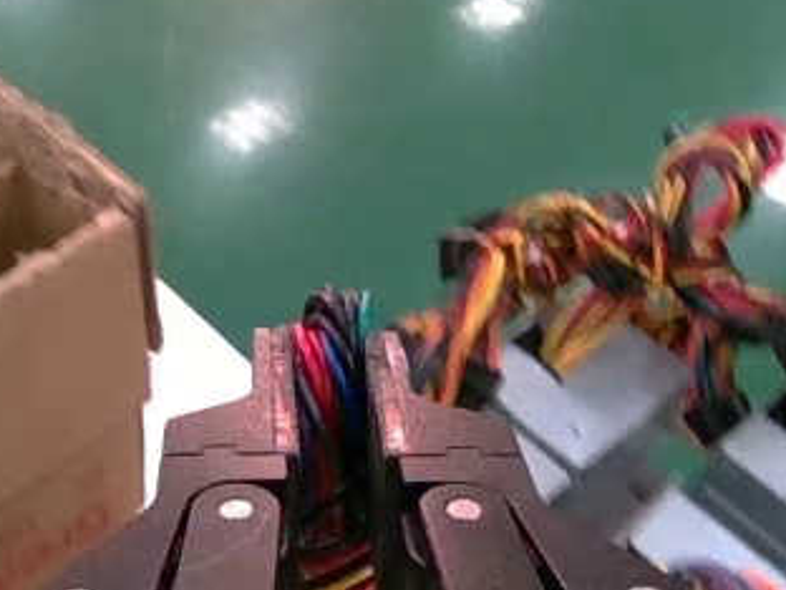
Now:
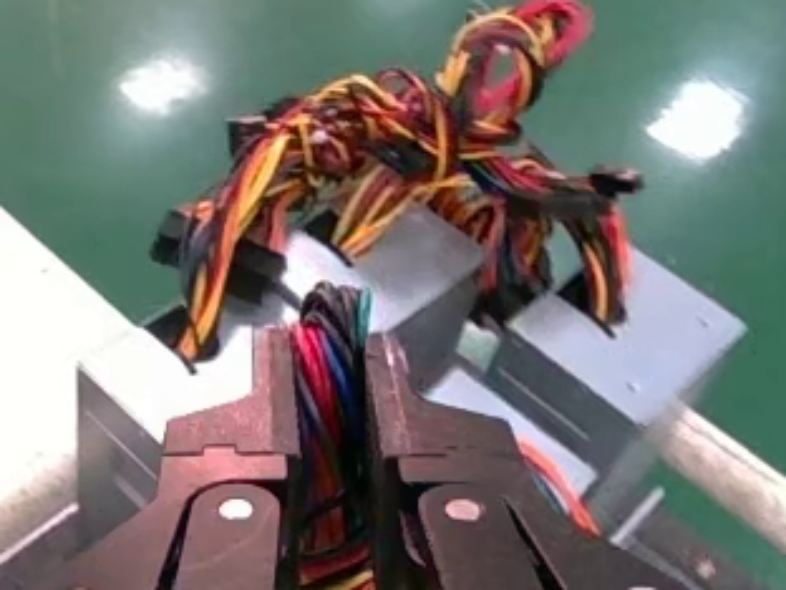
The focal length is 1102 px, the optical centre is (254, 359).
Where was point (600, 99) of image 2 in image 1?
hidden
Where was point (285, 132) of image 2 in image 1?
[501, 250]
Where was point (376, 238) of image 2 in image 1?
[586, 355]
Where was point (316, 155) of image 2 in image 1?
[529, 274]
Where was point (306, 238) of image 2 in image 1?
[516, 351]
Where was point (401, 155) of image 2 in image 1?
[616, 277]
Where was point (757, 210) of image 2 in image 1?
out of view
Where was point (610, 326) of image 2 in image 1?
out of view
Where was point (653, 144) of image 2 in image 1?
[766, 202]
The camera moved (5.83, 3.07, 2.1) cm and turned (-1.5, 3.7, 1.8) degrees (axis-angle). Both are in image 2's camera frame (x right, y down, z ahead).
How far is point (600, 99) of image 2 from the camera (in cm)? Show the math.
Same point in image 1: hidden, so can't triangulate
Depth by eye ≈ 218.8 cm
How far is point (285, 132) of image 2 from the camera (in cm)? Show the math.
Same point in image 1: (501, 250)
Lens distortion: small
With the camera's turn undone = (501, 250) rotated by (1.5, -3.7, -1.8) degrees = (424, 216)
Disparity in x = 424 - 285 = 139 px
Pixels from centre = 424 - 254 = 170 px
Depth = (focal length · move right - pixels from centre · move ahead) / disparity = (1102 · 5.83 - 170 · 2.1) / 139 = (6424.66 - 357) / 139 = 6067.66 / 139 = 43.7 cm
